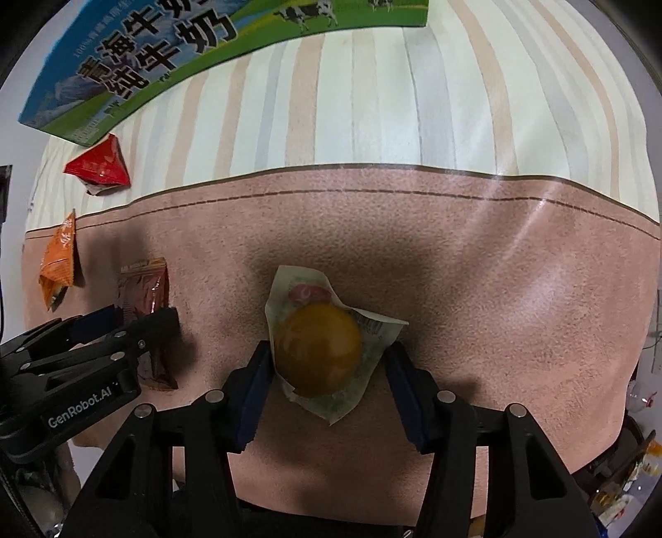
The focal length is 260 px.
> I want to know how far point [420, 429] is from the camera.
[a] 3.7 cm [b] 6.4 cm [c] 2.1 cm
[b]
